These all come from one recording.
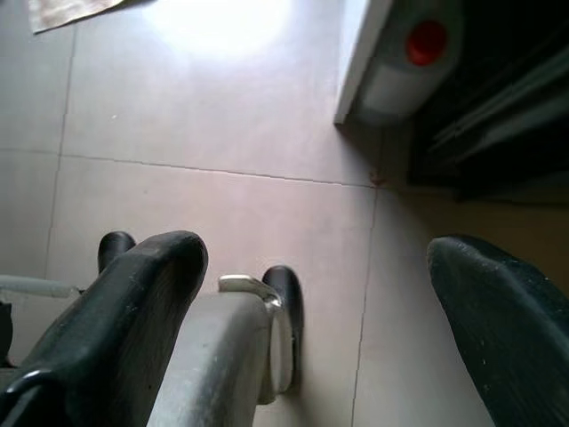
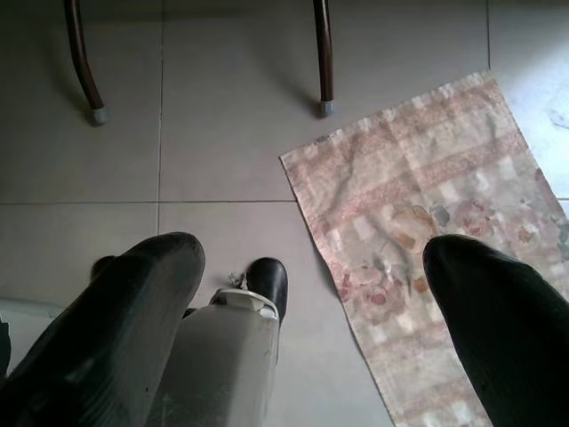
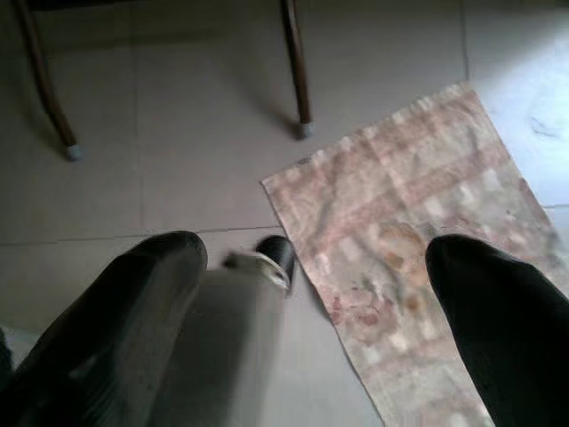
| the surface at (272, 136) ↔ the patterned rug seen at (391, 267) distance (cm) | 30.2 |
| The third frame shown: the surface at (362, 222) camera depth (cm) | 60.7 |
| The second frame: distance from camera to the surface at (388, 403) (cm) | 58.8 |
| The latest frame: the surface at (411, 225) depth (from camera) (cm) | 60.2 |
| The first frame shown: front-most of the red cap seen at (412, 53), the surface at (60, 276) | red cap seen at (412, 53) |
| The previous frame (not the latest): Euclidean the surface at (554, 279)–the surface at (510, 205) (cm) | 13.6 |
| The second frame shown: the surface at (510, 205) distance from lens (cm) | 60.0 |
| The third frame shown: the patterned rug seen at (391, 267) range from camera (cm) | 60.0 |
